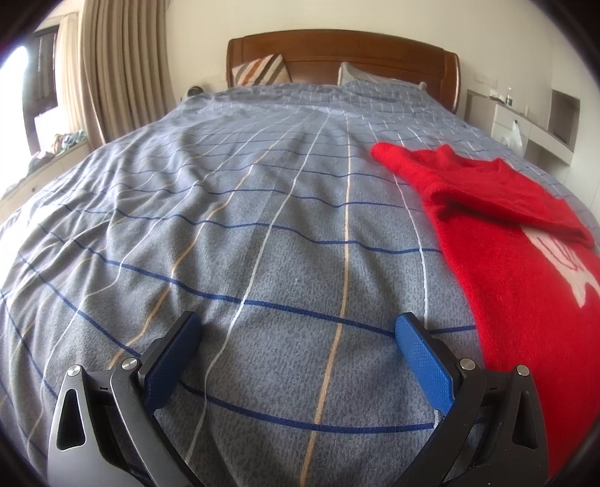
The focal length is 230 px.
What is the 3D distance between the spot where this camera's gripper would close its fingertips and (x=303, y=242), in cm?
3.9

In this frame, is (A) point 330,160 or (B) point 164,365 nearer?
(B) point 164,365

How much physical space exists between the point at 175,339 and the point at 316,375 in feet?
0.179

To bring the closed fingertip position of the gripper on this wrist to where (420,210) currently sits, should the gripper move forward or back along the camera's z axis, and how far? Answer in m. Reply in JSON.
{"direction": "forward", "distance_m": 0.032}

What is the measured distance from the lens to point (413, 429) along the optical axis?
0.055m

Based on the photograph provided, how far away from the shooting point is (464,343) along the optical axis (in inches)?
3.05

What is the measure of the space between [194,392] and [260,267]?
0.227ft

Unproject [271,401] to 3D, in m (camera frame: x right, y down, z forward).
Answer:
(-0.009, 0.054, 0.068)

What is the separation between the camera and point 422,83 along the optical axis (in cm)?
114.3

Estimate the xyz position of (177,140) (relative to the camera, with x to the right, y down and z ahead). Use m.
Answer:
(-0.202, -0.183, 0.325)

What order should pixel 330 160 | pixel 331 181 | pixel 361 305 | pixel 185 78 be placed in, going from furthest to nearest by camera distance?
pixel 185 78 > pixel 330 160 > pixel 331 181 > pixel 361 305

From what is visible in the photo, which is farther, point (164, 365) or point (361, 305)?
point (361, 305)

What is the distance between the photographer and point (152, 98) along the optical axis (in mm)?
1440

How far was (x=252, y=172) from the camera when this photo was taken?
0.697 ft

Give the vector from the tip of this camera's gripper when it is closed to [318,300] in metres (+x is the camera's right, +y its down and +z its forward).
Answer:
(0.010, -0.012, -0.029)

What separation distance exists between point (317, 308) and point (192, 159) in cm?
25.5

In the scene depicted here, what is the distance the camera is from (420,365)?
0.069 m

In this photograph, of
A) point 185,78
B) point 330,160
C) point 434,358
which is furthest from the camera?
point 185,78

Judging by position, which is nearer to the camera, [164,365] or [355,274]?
[164,365]

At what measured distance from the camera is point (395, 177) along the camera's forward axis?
21.1 cm

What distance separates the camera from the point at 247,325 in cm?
9.3

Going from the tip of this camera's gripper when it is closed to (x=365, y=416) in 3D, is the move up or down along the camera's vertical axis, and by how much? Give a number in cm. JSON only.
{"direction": "down", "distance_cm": 2.4}

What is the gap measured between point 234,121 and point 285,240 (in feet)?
1.604

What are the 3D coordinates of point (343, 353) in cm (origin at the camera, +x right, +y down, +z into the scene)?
(1.8, 4.1, 8.2)

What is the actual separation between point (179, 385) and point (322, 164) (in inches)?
8.99

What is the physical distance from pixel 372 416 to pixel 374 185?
179 mm

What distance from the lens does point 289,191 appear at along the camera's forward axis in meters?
0.184
